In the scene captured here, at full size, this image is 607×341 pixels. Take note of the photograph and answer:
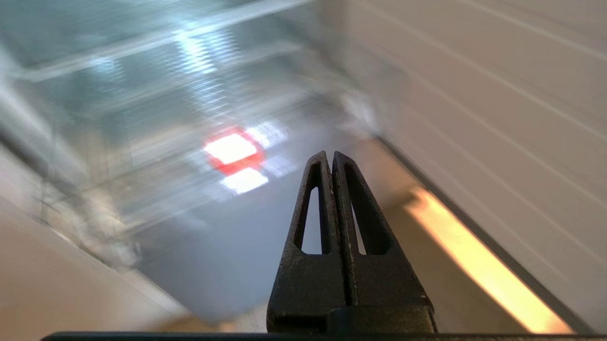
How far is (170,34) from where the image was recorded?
1.617ft

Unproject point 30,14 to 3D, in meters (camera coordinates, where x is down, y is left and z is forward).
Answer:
(-0.203, 0.356, 0.393)

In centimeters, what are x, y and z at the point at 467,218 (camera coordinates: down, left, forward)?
(5.8, -20.4, 38.2)

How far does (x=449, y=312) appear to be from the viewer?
3.516 ft

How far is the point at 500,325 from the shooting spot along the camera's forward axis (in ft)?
3.335

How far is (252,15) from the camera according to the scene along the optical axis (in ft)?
1.800

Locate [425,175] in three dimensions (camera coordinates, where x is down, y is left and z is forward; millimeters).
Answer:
(5, -164, 416)

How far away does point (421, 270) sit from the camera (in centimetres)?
117.1

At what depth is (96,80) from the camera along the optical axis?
0.493 m

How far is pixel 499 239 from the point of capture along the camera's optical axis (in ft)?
1.136

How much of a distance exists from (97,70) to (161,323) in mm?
896

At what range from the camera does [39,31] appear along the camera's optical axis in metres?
0.408

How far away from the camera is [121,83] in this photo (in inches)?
20.45
